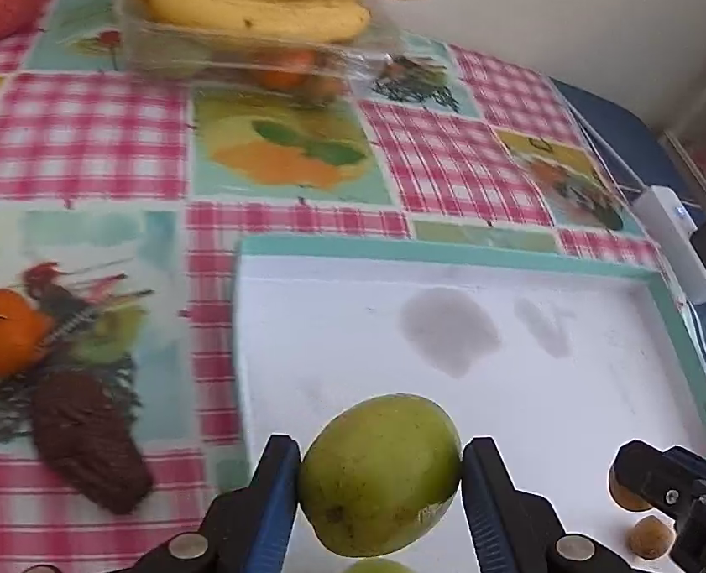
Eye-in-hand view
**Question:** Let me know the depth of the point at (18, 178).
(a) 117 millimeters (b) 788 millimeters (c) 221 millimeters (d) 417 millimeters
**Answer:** c

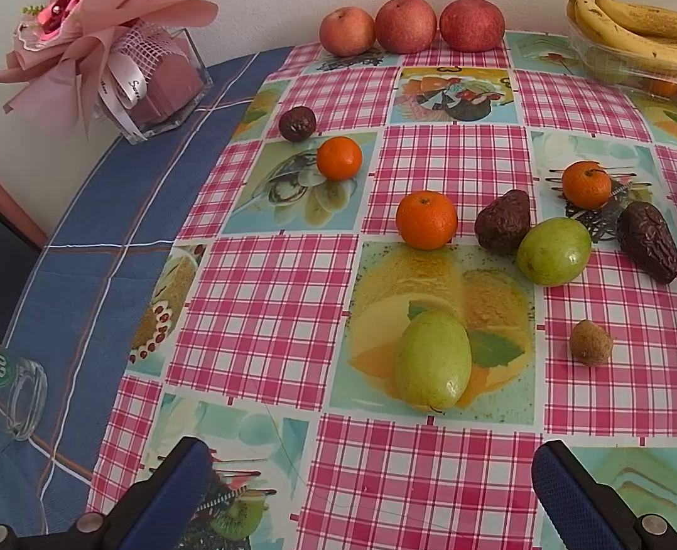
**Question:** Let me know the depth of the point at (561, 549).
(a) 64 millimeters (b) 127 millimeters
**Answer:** b

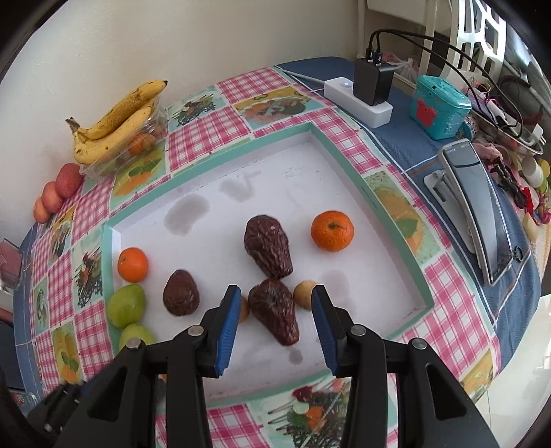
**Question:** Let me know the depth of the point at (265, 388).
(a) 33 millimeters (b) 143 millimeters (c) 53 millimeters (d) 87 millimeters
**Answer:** b

